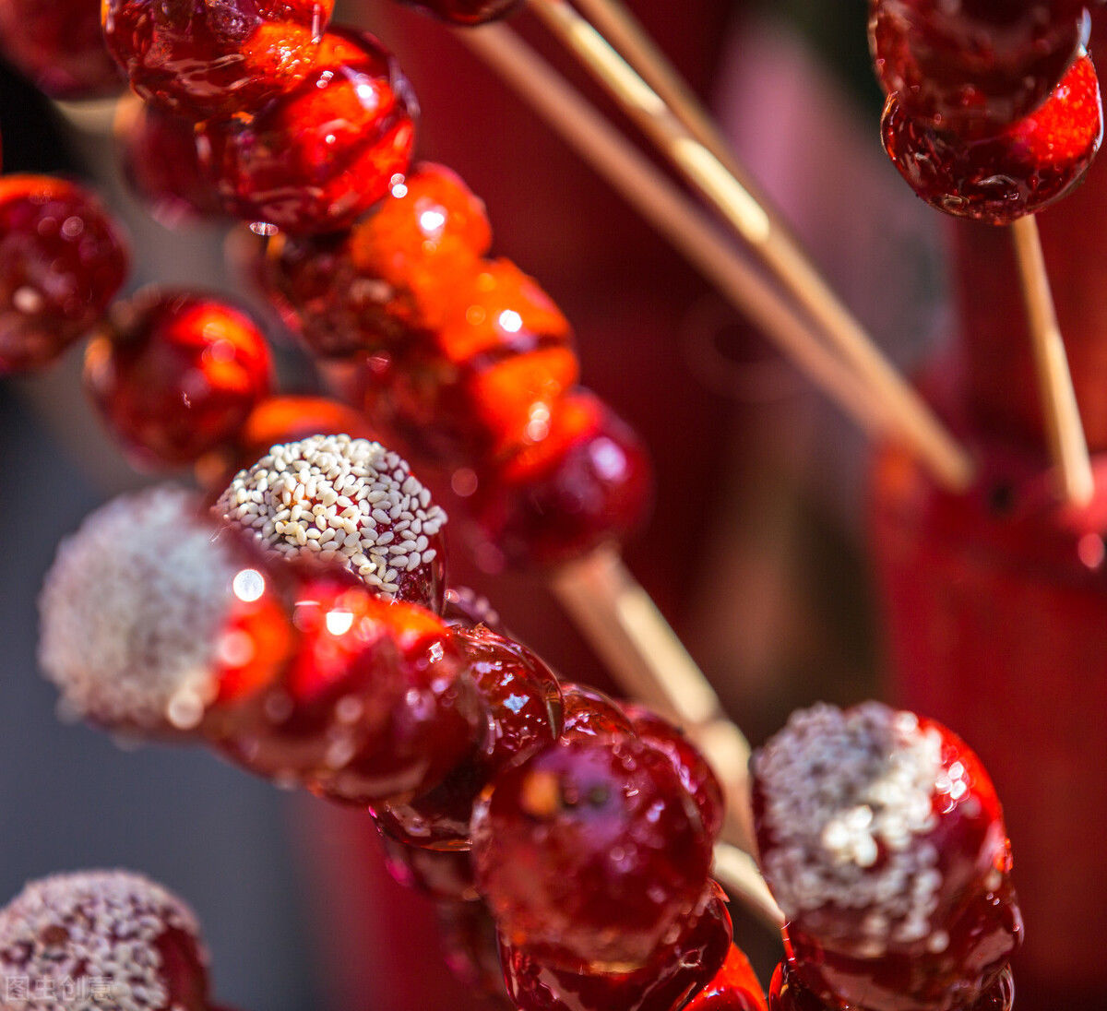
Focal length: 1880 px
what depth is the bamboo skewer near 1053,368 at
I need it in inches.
It's about 10.8 inches away.

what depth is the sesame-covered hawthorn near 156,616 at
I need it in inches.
It's about 7.6 inches away.

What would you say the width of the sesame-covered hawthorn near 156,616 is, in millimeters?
About 25 millimeters, judging by the image.

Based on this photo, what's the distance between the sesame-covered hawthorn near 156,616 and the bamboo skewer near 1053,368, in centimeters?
About 14.3 centimeters apart.

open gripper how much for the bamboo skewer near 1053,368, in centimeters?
I'd put it at 0.4 centimeters.

